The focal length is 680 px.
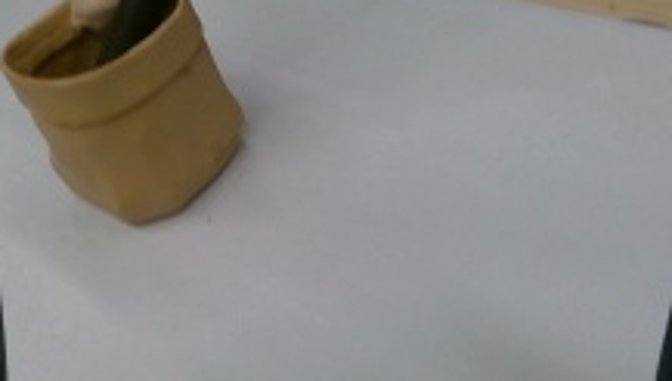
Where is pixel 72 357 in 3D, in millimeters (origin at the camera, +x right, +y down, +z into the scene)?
(-97, 62, 237)

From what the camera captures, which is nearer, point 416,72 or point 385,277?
point 385,277

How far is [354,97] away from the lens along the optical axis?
326 millimetres

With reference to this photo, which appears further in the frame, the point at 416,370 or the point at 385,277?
the point at 385,277

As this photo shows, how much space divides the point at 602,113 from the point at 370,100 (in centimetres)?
10.0

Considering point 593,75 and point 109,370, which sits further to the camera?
point 593,75

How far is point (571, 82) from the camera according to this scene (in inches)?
12.36

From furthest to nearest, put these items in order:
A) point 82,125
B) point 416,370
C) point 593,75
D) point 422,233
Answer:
point 593,75 > point 422,233 > point 82,125 > point 416,370

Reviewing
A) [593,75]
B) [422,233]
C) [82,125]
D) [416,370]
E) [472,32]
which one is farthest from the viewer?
[472,32]

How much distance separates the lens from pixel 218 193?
29.0cm

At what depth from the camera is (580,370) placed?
0.700 feet

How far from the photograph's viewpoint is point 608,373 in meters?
0.212

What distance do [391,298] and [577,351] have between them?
6.1cm

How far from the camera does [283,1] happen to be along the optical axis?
40.2cm

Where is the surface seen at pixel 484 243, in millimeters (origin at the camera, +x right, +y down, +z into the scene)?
(54, 19, 254)

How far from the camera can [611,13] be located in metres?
0.384

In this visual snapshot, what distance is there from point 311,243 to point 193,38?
9.1 cm

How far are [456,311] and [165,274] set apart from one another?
4.38 inches

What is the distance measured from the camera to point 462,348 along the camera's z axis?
0.223 metres

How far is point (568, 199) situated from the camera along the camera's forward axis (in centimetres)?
26.5

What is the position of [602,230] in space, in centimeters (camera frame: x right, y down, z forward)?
(9.4, 1.5, 25.1)

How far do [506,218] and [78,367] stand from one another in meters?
0.167

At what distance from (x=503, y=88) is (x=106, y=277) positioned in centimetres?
19.4
